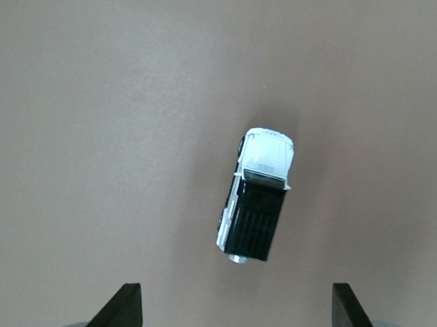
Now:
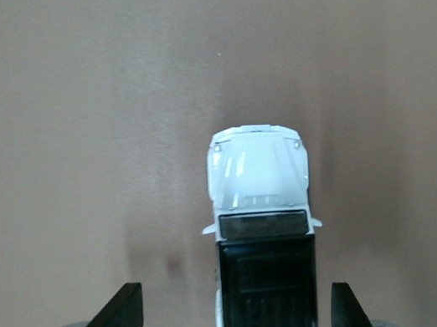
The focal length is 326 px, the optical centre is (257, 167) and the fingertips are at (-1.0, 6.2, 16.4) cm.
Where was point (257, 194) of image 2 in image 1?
[264, 164]
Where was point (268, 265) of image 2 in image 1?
[262, 196]
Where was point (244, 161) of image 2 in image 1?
[262, 147]
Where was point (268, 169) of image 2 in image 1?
[273, 154]
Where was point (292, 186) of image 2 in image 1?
[282, 166]
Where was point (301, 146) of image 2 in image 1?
[292, 149]
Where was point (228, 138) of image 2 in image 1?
[258, 133]
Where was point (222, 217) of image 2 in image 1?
[245, 169]
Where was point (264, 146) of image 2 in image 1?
[275, 143]
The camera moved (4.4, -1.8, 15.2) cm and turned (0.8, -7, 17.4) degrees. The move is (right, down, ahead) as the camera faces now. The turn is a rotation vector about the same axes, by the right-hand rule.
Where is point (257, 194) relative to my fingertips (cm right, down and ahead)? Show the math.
In image 1: (264, 164)
Lens distortion: small
Without the rotation = (264, 164) rotated by (-0.8, 7, -17.4) degrees = (303, 160)
Shift in x = 303 - 257 = 46 px
Pixels from centre = 303 - 257 = 46 px
Depth = (focal length * move right - pixels from centre * move ahead) / shift = (326 * 4.4 - 46 * 15.2) / 46 = (1434.4 - 699.2) / 46 = 735.2 / 46 = 16.0 cm
Right of the camera = (x - centre x) * depth / focal length = (257 - 257) * 16.0 / 326 = 0.0 cm
Down from the camera = (y - centre y) * depth / focal length = (194 - 167) * 16.0 / 326 = 1.3 cm
From the fingertips = (right, down, depth) - fingertips = (0.0, 1.3, 16.0) - (-1.0, 6.2, 16.4) = (1.0, -4.9, -0.4) cm
Between the fingers? no
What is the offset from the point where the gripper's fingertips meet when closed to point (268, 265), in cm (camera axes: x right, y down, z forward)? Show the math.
In image 1: (262, 196)
Lens distortion: small
Without the rotation = (262, 196) rotated by (-0.8, 7, -17.4) degrees = (311, 192)
Shift in y = 192 - 265 = -73 px
Pixels from centre = 192 - 167 = 25 px
Depth = (focal length * move down - pixels from centre * move ahead) / shift = (326 * (-1.8) - 25 * 15.2) / (-73) = (-586.8 - 380) / (-73) = -966.8 / (-73) = 13.2 cm
Right of the camera = (x - centre x) * depth / focal length = (268 - 257) * 13.2 / 326 = 0.4 cm
Down from the camera = (y - centre y) * depth / focal length = (265 - 167) * 13.2 / 326 = 4.0 cm
From the fingertips = (right, down, depth) - fingertips = (0.4, 4.0, 13.2) - (-1.0, 6.2, 16.4) = (1.4, -2.2, -3.2) cm
Between the fingers? no
